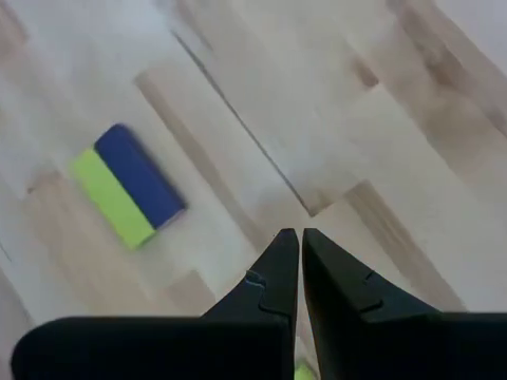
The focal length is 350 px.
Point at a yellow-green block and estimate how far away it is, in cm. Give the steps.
Position in the image: (101, 186)
Edges: (79, 157), (143, 240)
Apparent size = √((143 − 79)² + (240 − 157)²) = 105 px
Real size ≈ 7.5 cm
Depth = focal length × real size ÷ apparent size = 350 × 7.5 ÷ 105 = 25.0 cm
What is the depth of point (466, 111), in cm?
21.0
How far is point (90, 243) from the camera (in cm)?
25.6
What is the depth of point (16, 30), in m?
0.261
